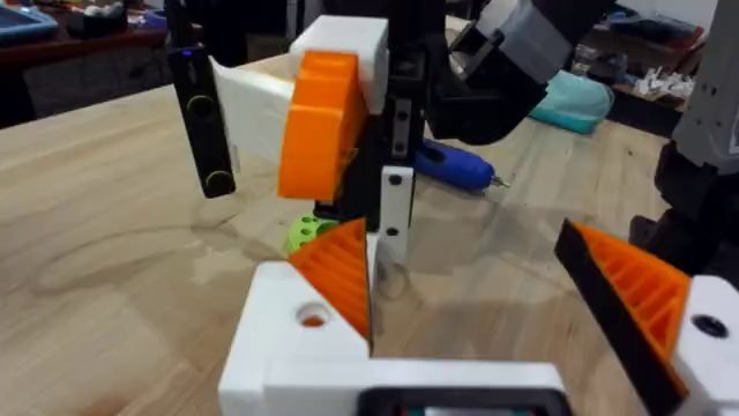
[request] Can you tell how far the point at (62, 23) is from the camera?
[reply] around 131.3 cm
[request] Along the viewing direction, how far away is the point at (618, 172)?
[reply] around 64.5 cm
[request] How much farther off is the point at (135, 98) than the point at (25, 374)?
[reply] around 32.7 cm
